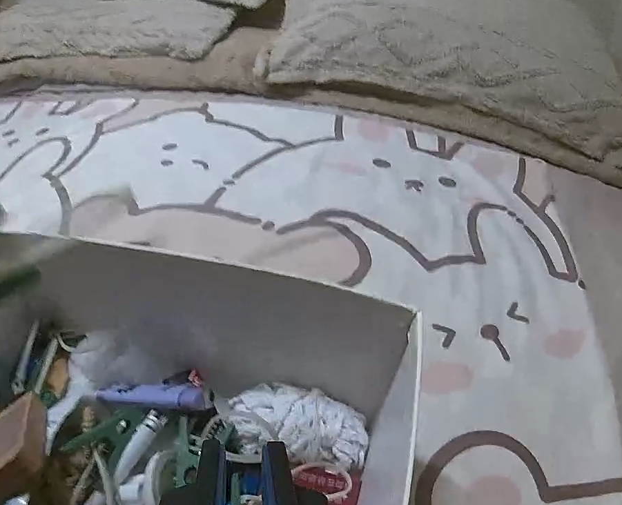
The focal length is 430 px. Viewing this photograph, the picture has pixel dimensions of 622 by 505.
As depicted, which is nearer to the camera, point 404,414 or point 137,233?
point 404,414

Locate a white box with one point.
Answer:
(402, 410)

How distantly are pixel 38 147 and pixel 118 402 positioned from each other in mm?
508

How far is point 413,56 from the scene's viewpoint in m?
0.66

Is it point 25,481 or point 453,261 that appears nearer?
point 25,481

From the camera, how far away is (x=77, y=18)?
726 mm

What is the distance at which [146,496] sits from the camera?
0.574 feet

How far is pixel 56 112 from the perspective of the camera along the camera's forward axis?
64.6 cm

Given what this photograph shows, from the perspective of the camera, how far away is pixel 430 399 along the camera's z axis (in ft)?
0.94

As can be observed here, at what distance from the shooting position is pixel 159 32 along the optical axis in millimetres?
713

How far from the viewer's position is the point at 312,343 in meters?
0.22

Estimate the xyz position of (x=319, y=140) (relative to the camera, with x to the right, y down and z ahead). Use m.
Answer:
(0.015, -0.155, 0.573)

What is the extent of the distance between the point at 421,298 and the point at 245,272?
0.20m

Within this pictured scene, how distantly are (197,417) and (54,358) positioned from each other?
11.9 centimetres

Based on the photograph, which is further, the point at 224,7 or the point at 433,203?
the point at 224,7

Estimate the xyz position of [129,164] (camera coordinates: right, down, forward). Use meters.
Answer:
(-0.222, -0.119, 0.498)

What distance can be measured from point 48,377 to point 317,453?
191mm

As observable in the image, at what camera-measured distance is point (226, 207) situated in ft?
1.44
